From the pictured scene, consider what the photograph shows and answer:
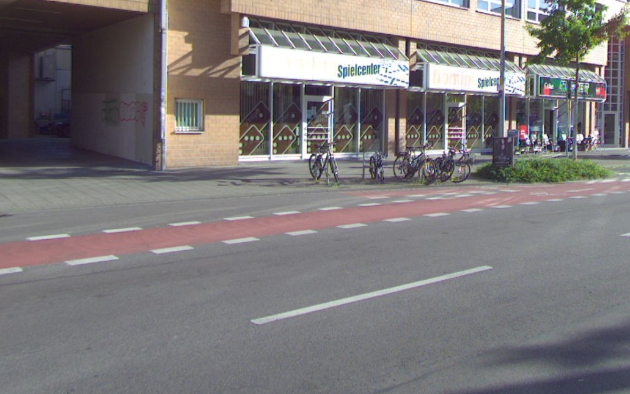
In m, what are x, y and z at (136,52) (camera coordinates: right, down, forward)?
(-5.40, -4.21, 18.39)

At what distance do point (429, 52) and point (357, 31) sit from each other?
11.1ft

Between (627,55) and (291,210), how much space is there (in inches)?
1280

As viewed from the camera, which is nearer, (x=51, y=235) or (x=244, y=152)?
(x=51, y=235)

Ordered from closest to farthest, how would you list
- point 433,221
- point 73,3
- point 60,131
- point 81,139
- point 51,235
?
point 51,235, point 433,221, point 73,3, point 81,139, point 60,131

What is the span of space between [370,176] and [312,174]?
1679 millimetres

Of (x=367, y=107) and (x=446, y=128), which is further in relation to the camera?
(x=446, y=128)

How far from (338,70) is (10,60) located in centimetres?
1828

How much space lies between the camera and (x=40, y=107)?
36.8 metres

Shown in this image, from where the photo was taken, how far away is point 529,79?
97.5ft

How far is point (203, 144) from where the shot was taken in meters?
19.2

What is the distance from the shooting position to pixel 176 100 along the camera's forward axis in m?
18.7

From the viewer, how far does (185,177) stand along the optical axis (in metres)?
16.0

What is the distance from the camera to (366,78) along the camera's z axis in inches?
842

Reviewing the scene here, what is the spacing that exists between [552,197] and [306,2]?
1086cm

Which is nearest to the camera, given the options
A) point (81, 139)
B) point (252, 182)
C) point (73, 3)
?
point (252, 182)

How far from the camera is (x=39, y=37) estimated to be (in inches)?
962

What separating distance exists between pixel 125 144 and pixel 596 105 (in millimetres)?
26469

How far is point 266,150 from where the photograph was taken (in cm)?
2117

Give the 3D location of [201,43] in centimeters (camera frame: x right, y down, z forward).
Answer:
(-354, -458, 1879)

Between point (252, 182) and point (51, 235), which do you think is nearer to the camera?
point (51, 235)

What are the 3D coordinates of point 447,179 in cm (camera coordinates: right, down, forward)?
(378, -47, 1715)

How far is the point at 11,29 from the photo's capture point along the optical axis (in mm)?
22293
